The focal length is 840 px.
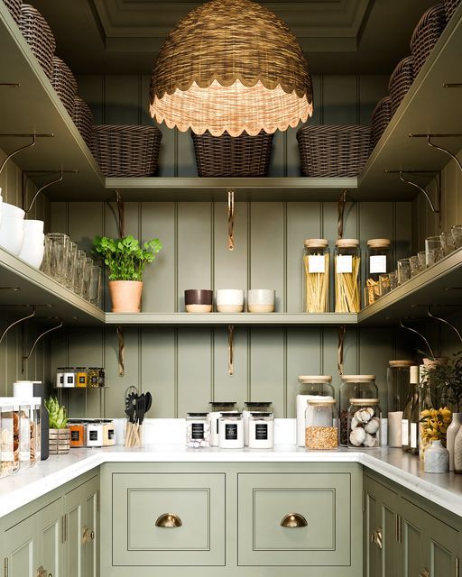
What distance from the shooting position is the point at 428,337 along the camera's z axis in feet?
12.6

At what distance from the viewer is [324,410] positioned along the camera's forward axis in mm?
3828

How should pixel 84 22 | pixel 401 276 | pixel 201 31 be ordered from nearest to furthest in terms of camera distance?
1. pixel 201 31
2. pixel 401 276
3. pixel 84 22

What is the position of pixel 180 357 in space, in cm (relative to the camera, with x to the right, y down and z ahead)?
(-24, 34, 409)

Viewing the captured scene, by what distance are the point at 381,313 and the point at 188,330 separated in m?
1.07

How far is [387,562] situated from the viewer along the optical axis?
2881 millimetres

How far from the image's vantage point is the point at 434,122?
9.55 ft

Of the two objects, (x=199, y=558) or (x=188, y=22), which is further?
(x=199, y=558)

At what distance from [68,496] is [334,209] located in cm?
203

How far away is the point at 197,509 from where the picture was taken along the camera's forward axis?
3.46 metres

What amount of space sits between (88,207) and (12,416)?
6.01 feet

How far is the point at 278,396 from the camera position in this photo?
13.3ft

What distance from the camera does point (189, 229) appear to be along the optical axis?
4.14 metres

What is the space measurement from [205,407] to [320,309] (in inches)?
29.0

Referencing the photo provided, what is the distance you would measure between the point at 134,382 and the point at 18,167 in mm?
1210

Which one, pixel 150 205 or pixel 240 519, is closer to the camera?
pixel 240 519

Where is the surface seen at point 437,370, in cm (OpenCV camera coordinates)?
(71, 28, 288)

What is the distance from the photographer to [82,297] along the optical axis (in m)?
3.40

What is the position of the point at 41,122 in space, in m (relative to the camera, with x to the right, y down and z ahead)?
(-0.66, -0.58, 2.90)

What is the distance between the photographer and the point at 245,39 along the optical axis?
7.96 ft

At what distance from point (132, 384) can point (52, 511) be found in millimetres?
1510

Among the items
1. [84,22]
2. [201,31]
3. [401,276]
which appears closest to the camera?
[201,31]

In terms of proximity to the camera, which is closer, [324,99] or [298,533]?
[298,533]
